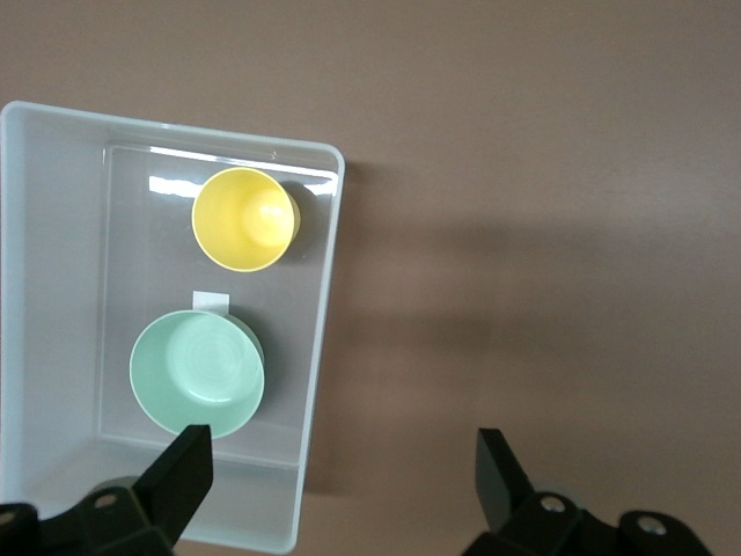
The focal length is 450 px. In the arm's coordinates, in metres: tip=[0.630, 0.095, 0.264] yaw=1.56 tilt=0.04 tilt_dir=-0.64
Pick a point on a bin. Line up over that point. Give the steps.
Bin: at (46, 290)
Spot straight below the gripper: (370, 314)
Error right in the picture: about -0.265 m
Error up in the picture: about 0.037 m
Picture right, in the arm's axes = (cos(yaw), sin(yaw)) = (cos(1.56), sin(1.56)) = (0.011, 1.000)
Picture up, in the arm's axes = (-sin(yaw), cos(yaw)) = (-1.000, 0.011)
Move = error right * picture right + error up * picture up = -0.265 * (0.011, 1.000) + 0.037 * (-1.000, 0.011) = (-0.040, -0.265) m
Goal = tip + move = (0.630, 0.095) + (-0.040, -0.265) = (0.590, -0.170) m
Length of the move = sqrt((-0.040)^2 + (-0.265)^2) = 0.268 m
Lined up to begin with (within 0.02 m)? 0.268 >= 0.02, so no
